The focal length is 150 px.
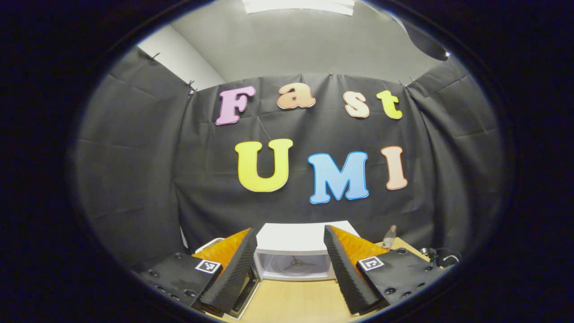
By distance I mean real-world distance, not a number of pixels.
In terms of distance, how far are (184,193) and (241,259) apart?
3.301 ft

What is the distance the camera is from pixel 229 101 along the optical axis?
0.938m

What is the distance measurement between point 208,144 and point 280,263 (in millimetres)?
934

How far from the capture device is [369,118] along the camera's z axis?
0.813m

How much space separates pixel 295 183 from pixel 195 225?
2.589ft

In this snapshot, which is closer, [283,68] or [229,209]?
[229,209]

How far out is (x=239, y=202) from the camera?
2.556 feet

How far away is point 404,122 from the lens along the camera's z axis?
2.530 ft

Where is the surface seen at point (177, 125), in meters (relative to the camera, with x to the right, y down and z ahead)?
(-0.874, -0.344, 0.857)

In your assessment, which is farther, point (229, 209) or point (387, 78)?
point (387, 78)

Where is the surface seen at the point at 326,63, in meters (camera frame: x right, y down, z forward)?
(0.629, -1.836, 1.721)

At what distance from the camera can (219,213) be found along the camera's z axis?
0.772 meters

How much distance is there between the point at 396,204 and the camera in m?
0.701

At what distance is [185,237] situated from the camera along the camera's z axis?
773 mm

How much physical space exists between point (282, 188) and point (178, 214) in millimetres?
821

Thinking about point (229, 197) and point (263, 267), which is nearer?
point (263, 267)

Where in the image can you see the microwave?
(296, 255)

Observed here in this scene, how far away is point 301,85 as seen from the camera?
2.951ft
